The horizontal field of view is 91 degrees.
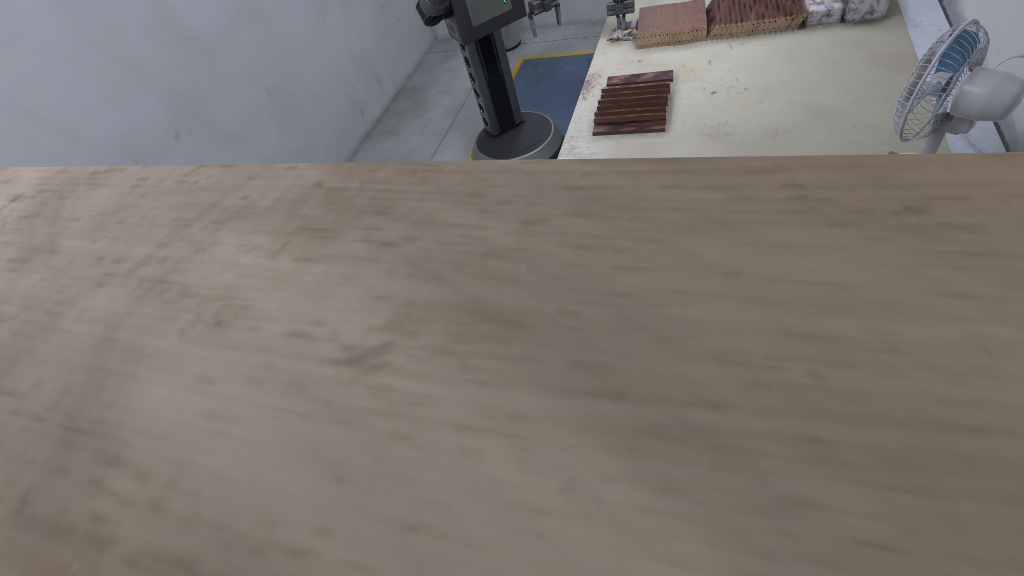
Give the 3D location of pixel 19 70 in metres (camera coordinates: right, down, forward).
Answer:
(-1.884, -0.832, 1.930)

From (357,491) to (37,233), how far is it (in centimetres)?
23.6

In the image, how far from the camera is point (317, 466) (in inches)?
4.97

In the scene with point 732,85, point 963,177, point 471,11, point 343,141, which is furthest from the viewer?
point 343,141

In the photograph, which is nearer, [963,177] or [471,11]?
[963,177]

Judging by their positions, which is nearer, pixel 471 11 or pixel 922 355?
pixel 922 355

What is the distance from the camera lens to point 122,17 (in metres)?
2.248

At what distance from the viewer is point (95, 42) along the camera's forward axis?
2158 millimetres

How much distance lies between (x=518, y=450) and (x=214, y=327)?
0.379ft

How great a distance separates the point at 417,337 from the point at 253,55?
3.391 metres

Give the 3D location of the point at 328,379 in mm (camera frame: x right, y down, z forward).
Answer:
(-52, 26, 143)

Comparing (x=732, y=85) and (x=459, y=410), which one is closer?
(x=459, y=410)

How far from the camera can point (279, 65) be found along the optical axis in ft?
10.078

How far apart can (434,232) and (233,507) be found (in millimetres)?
97

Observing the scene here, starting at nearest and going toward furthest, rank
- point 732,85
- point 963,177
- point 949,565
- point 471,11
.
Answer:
point 949,565 < point 963,177 < point 732,85 < point 471,11

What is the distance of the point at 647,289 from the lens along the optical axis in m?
0.137

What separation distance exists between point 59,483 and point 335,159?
375.7 cm

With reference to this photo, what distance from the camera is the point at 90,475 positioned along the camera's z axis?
141 mm

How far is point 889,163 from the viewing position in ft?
0.477

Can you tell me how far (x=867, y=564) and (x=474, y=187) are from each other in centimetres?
14.9

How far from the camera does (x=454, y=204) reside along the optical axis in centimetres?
18.0

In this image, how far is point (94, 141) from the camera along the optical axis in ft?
7.160

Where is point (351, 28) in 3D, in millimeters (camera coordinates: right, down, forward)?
(-1160, -1875, 3645)
